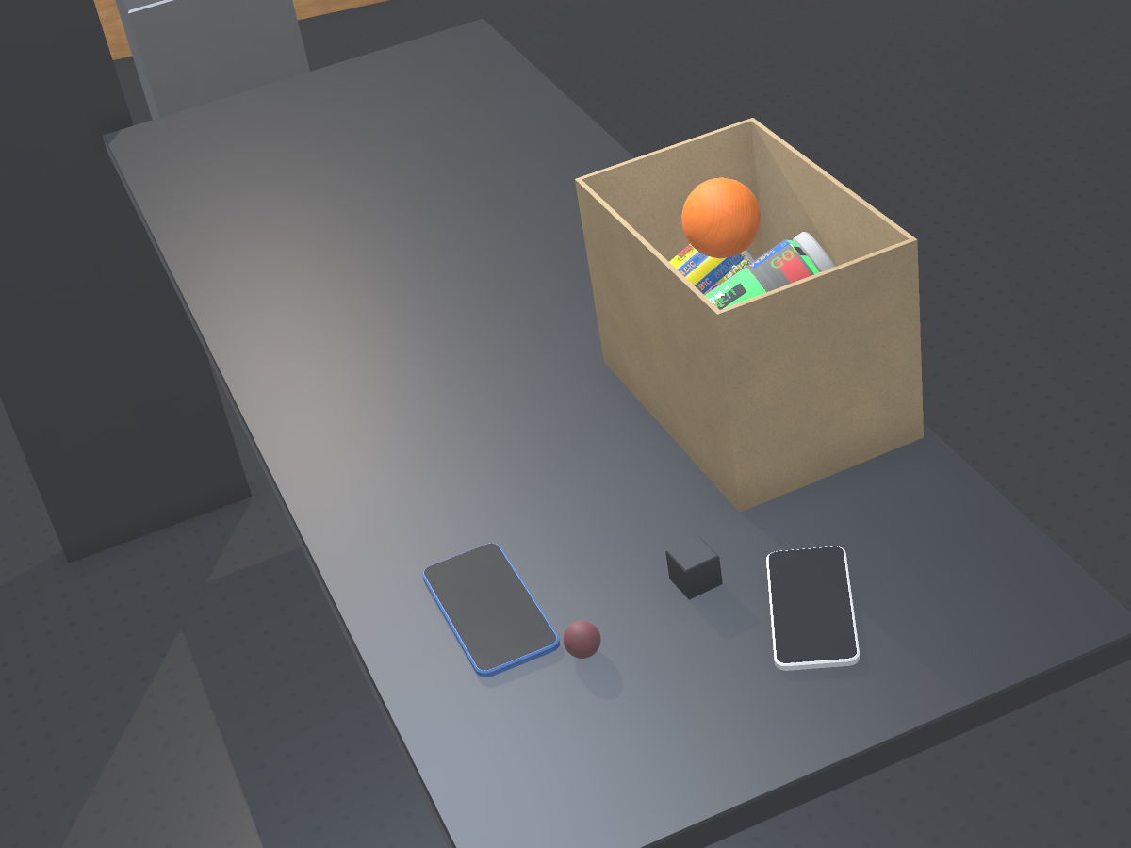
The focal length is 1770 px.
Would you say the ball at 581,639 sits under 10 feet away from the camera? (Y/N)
Y
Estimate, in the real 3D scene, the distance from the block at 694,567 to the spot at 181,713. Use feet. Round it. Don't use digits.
Four feet
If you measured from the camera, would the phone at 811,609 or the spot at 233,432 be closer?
The phone at 811,609
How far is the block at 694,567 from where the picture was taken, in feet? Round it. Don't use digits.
Five feet
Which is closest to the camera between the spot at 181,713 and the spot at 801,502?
The spot at 801,502
